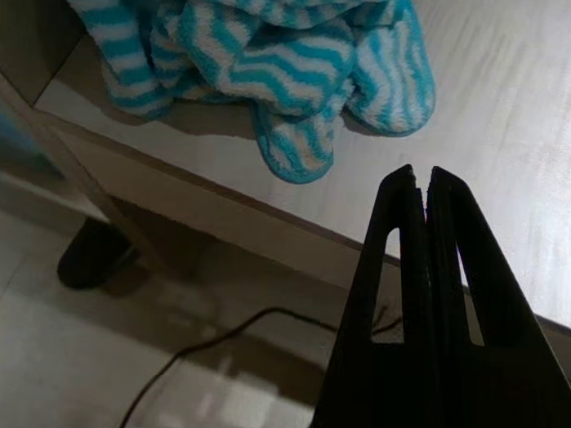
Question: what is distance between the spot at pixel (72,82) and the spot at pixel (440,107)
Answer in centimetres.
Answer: Just about 24 cm.

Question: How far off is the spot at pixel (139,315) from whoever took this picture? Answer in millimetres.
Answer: Estimated at 989 mm.

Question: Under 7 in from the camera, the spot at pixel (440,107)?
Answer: No

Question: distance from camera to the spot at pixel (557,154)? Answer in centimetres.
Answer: The depth is 36 cm.

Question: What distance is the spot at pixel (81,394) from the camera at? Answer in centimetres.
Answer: It's 96 cm away.

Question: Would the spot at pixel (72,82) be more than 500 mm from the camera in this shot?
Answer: No

